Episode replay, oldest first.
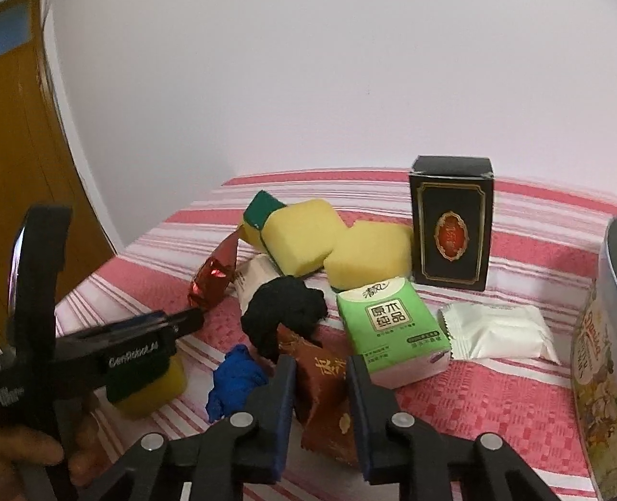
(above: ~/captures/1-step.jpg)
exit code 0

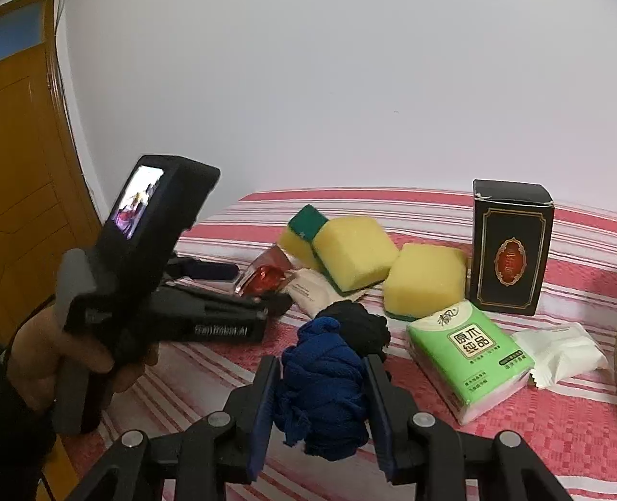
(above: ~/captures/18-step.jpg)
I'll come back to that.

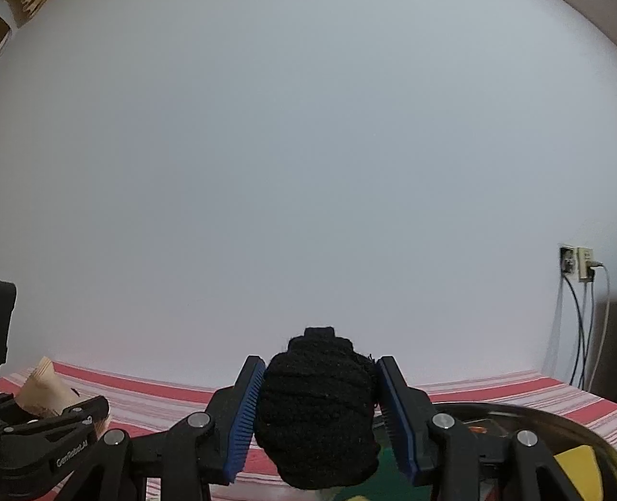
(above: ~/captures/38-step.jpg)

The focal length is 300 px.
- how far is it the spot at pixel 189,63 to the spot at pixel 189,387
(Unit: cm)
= 68.3
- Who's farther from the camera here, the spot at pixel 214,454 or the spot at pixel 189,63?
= spot at pixel 189,63
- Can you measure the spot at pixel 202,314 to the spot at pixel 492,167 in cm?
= 66.7
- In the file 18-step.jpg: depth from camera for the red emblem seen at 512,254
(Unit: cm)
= 17.5
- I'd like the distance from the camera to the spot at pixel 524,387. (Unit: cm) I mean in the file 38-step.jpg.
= 42.9
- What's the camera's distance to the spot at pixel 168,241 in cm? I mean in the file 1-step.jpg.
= 47.3
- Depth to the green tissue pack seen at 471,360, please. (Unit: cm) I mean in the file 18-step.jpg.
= 13.9
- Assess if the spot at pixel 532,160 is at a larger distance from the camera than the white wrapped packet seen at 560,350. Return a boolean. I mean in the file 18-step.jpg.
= True
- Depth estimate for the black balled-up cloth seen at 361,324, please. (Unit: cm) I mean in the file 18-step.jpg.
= 17.6
